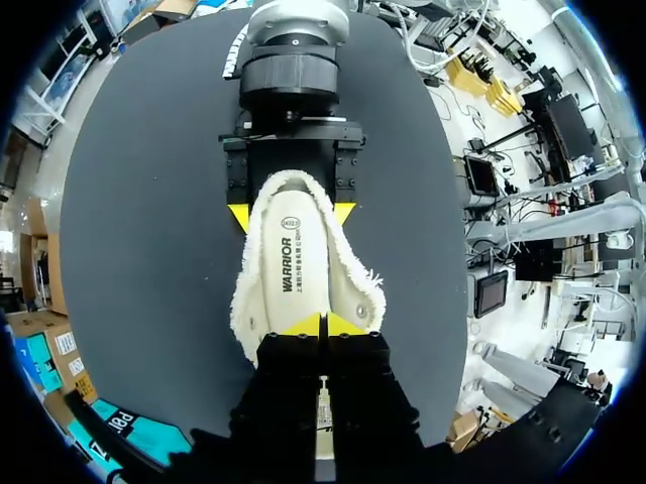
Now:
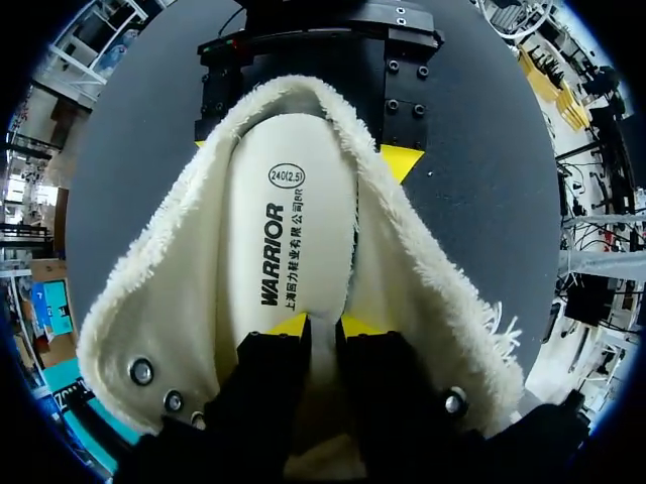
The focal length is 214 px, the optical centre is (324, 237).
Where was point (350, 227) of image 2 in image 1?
[324, 242]
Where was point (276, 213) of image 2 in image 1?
[287, 242]
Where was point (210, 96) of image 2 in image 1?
[234, 174]
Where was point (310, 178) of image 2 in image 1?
[303, 223]
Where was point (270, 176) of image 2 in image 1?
[282, 224]
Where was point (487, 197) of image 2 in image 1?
[396, 211]
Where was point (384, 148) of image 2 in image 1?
[336, 205]
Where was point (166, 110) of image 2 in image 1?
[174, 170]
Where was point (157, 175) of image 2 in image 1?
[183, 223]
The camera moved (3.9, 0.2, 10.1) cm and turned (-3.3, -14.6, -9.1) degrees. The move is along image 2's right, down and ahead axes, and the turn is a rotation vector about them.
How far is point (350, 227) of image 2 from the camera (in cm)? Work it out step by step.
In image 1: (324, 242)
Lens distortion: small
With the camera's turn undone = (324, 242) rotated by (3.3, 14.6, 9.1) degrees = (380, 234)
Disparity in x = 380 - 350 = 30 px
Pixels from centre = 380 - 324 = 56 px
Depth = (focal length * move right - pixels from centre * move ahead) / disparity = (214 * 3.9 - 56 * 10.1) / 30 = (834.6 - 565.6) / 30 = 269 / 30 = 9.0 cm
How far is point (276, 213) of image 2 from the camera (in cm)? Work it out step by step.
In image 1: (287, 242)
Lens distortion: small
With the camera's turn undone = (287, 242) rotated by (3.3, 14.6, 9.1) degrees = (342, 228)
Disparity in x = 342 - 276 = 66 px
Pixels from centre = 342 - 324 = 18 px
Depth = (focal length * move right - pixels from centre * move ahead) / disparity = (214 * 3.9 - 18 * 10.1) / 66 = (834.6 - 181.8) / 66 = 652.8 / 66 = 9.9 cm
